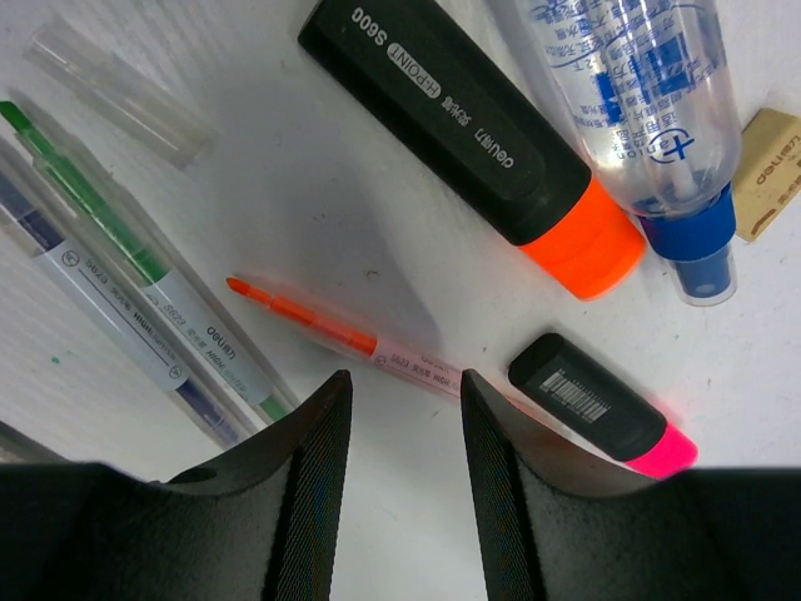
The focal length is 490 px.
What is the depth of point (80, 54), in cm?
9.6
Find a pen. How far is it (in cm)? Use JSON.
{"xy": [104, 203], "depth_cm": 11.2}
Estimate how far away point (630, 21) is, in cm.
9.5
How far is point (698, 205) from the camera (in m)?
0.120
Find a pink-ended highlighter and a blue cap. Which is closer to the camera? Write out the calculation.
Pink-ended highlighter: pixel (555, 372), depth ~ 16.6 cm
Blue cap: pixel (693, 243), depth ~ 12.9 cm
Compare the depths: 12.9 < 16.6
Answer: blue cap
